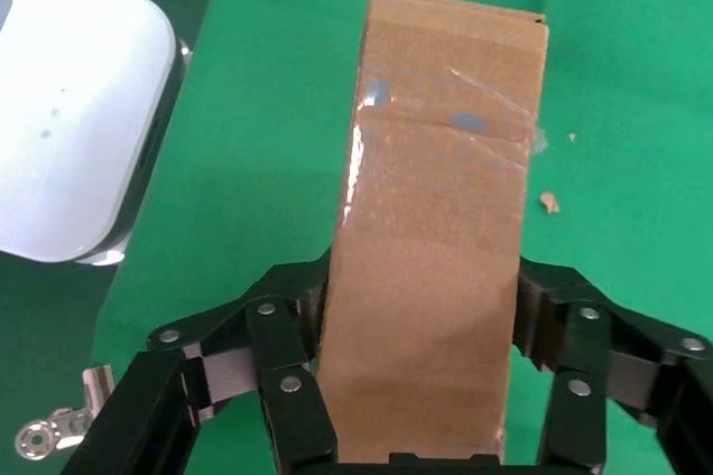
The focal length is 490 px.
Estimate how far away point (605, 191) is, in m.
0.39
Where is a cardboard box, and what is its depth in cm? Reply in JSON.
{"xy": [425, 250], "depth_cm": 13.0}
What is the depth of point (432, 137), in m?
0.13
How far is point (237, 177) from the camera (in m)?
0.39
